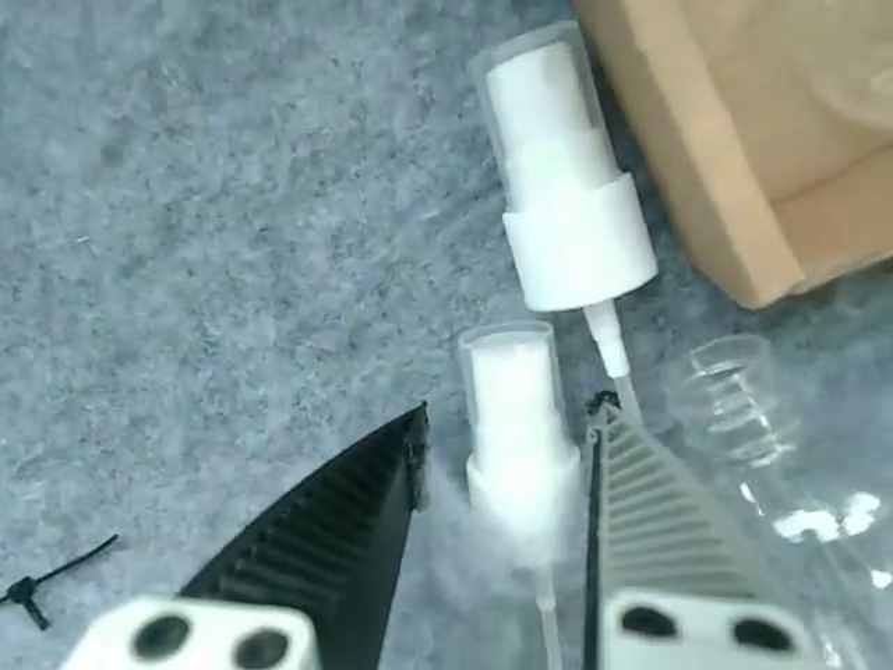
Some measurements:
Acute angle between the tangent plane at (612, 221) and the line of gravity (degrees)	71
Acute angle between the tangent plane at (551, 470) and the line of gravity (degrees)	61
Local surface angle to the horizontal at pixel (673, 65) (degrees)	10
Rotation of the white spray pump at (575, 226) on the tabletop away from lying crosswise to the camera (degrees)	72
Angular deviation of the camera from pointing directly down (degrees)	18
